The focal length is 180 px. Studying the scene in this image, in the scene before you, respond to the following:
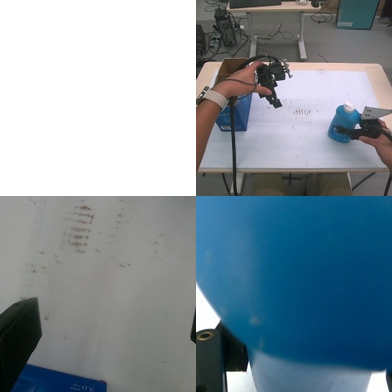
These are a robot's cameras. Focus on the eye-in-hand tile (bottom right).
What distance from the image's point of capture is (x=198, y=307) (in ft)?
0.69

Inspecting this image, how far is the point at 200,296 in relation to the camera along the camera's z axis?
0.23 meters

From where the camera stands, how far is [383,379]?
15.4cm

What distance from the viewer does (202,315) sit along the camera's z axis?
0.20 m
